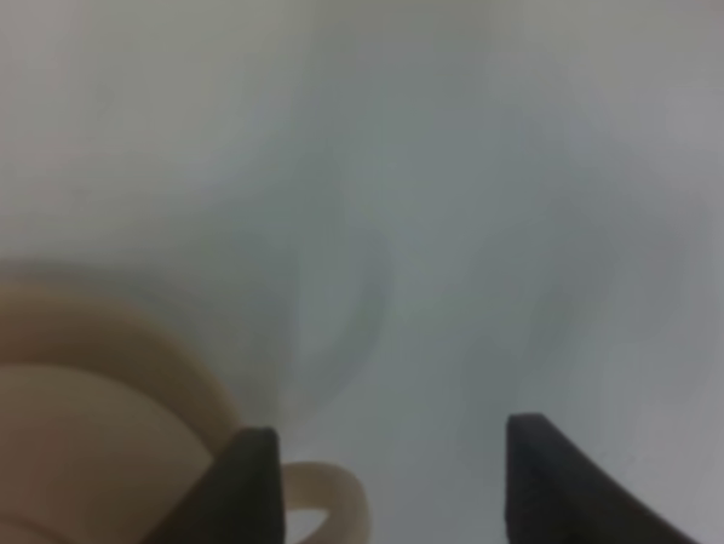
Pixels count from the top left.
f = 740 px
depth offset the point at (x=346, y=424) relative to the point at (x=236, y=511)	11.4 centimeters
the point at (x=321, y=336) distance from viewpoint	20.1 centimeters
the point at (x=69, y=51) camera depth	18.0 centimeters
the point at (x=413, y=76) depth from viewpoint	20.1 centimeters
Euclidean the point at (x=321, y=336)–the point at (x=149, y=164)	6.4 centimeters
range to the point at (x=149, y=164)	18.6 centimeters
